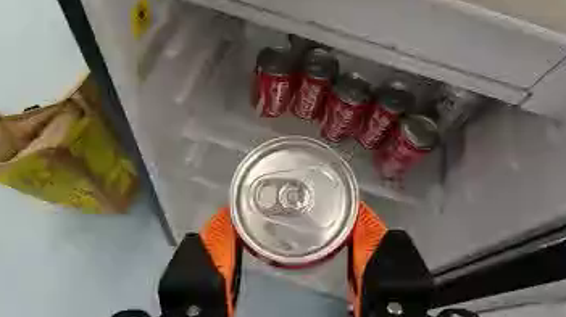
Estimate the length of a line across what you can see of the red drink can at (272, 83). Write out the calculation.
Real size ≈ 9.6 cm
Endpoints: (272, 49), (272, 116)
Size in pixels = 116 − 49 = 67 px
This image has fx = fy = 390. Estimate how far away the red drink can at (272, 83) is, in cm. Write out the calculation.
Distance from the camera = focal length × real size ÷ size in pixels = 390 × 9.6 ÷ 67 = 55.9 cm
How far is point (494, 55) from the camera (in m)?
0.311
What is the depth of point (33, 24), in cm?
107.6
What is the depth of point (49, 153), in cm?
69.1
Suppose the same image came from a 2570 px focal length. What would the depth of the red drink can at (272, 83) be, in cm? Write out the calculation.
Distance from the camera = focal length × real size ÷ size in pixels = 2570 × 9.6 ÷ 67 = 368.2 cm
